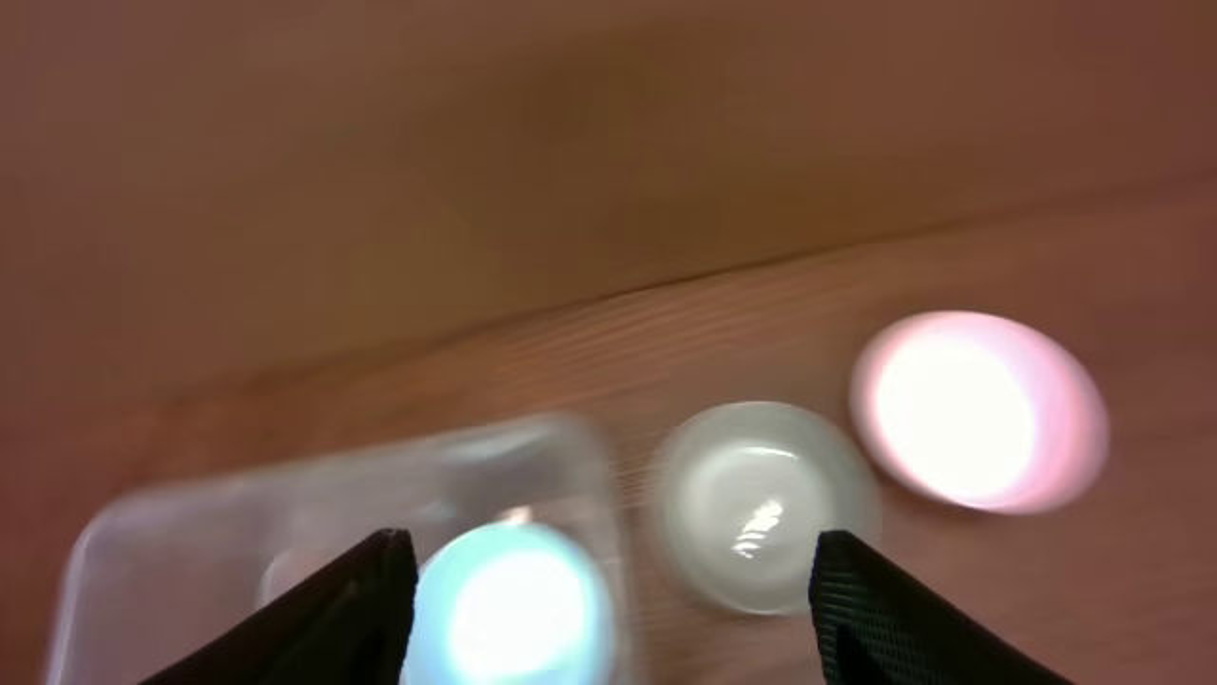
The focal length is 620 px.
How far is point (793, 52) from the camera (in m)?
0.285
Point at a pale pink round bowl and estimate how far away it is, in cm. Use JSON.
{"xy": [978, 402], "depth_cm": 39.4}
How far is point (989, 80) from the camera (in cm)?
32.1
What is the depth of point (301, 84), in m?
0.265
